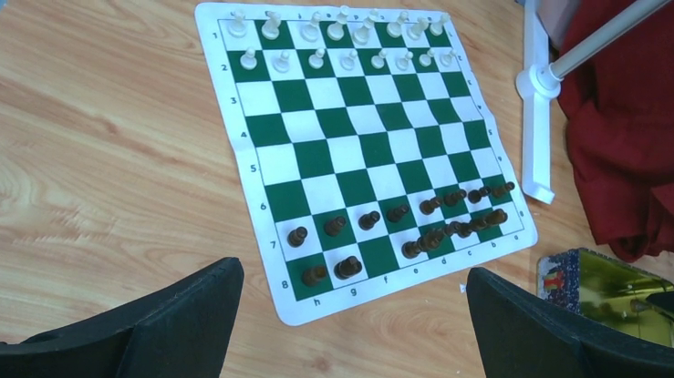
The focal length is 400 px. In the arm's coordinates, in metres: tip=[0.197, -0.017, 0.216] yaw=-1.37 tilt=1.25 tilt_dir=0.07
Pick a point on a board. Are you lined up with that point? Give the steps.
Board: at (362, 140)
Where the gripper would land if lowered vertically: (261, 322)
Error right in the picture ≈ 0.087 m
Error up in the picture ≈ 0.195 m
Picture right, in the arm's axes = (cos(yaw), sin(yaw)) = (cos(-1.37), sin(-1.37)) = (0.199, -0.980)
Picture up, in the arm's axes = (-sin(yaw), cos(yaw)) = (0.980, 0.199)
Move = error right × picture right + error up × picture up = 0.087 × (0.199, -0.980) + 0.195 × (0.980, 0.199) = (0.208, -0.046) m
Target = tip + move = (0.197, -0.017) + (0.208, -0.046) = (0.405, -0.063) m
Distance to move = √(0.208² + (-0.046)²) = 0.213 m
Lined up (within 0.02 m)? 0.213 ≥ 0.02, so no
